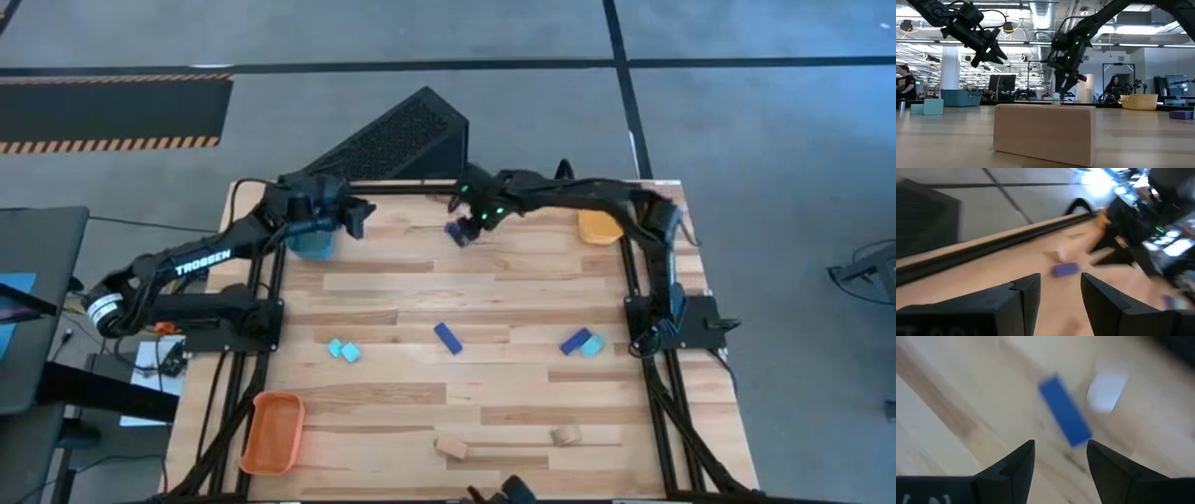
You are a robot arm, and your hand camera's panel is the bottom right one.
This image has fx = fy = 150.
### How far does the TCP still need to travel forward to reach the level of the dark blue block near 1064,423, in centimetres? Use a full sentence.
The gripper's remaining advance to be level with the dark blue block near 1064,423 is 4.9 centimeters.

### The gripper needs to line up with the dark blue block near 1064,423; what side-to-side move does that take, in centimetres? Use a full sentence.
For the fingers to line up with the dark blue block near 1064,423, the hand should shift 0.7 centimeters to the right.

